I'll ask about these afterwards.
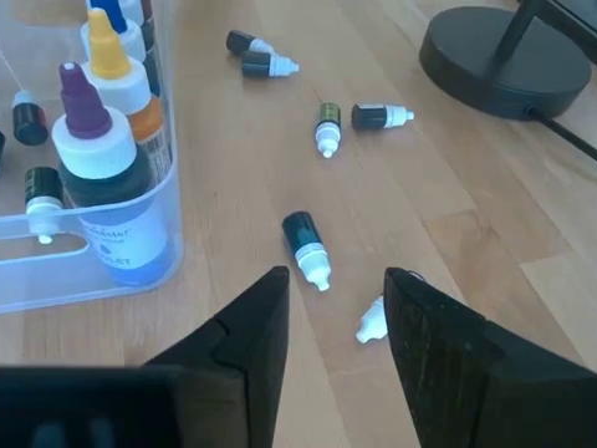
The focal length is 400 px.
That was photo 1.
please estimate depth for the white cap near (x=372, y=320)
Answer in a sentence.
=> The estimated depth of the white cap near (x=372, y=320) from the camera is 20.8 cm.
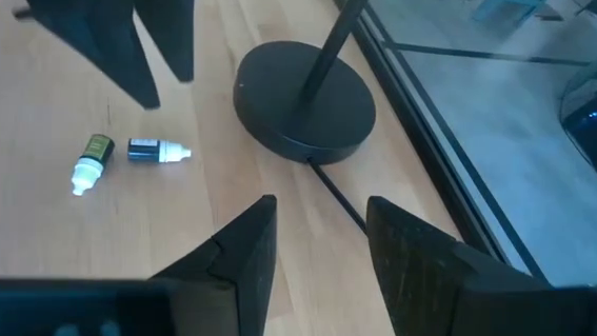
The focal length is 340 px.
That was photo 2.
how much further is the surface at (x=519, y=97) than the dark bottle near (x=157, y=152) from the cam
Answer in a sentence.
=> The distance from the camera to the surface at (x=519, y=97) exceeds that to the dark bottle near (x=157, y=152) by 239.3 cm.
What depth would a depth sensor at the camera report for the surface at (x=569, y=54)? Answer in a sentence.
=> Measured from the camera, the surface at (x=569, y=54) is 347.6 cm away.
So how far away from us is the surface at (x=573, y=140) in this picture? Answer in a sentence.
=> The depth of the surface at (x=573, y=140) is 256.6 cm.
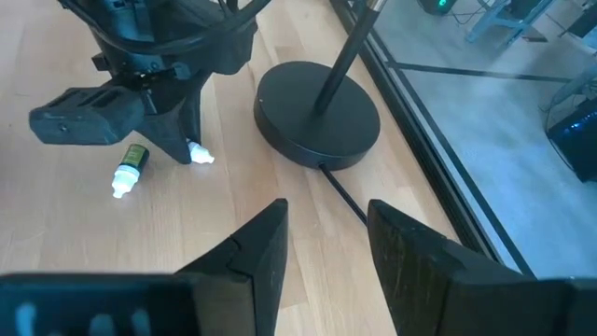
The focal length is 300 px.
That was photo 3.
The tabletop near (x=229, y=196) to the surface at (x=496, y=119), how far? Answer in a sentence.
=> In the real scene, the tabletop near (x=229, y=196) and the surface at (x=496, y=119) are separated by 277.5 cm, point to point.
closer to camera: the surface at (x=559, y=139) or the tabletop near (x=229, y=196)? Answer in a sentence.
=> In the depth comparison of the surface at (x=559, y=139) and the tabletop near (x=229, y=196), the closer one is the tabletop near (x=229, y=196).
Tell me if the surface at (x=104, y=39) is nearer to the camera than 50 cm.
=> Yep
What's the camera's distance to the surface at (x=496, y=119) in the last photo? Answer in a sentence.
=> From the lens, the surface at (x=496, y=119) in the last photo is about 244.2 cm away.
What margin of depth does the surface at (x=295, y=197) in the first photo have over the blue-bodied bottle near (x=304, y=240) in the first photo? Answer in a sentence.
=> The difference in camera distance, the surface at (x=295, y=197) in the first photo minus the blue-bodied bottle near (x=304, y=240) in the first photo, is 4.0 cm.
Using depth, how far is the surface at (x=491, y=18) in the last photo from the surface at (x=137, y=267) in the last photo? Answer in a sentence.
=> Measured in 3D, the distance from the surface at (x=491, y=18) in the last photo to the surface at (x=137, y=267) in the last photo is 418.0 cm.
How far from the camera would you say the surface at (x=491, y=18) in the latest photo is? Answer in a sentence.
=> From the look of it, the surface at (x=491, y=18) in the latest photo is 328.9 cm from the camera.
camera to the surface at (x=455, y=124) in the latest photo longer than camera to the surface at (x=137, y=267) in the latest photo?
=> Yep
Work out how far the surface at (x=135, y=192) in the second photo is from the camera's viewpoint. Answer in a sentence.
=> The range from the camera to the surface at (x=135, y=192) in the second photo is 25.9 cm.
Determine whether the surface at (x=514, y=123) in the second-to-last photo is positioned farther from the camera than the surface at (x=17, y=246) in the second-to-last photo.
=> Yep
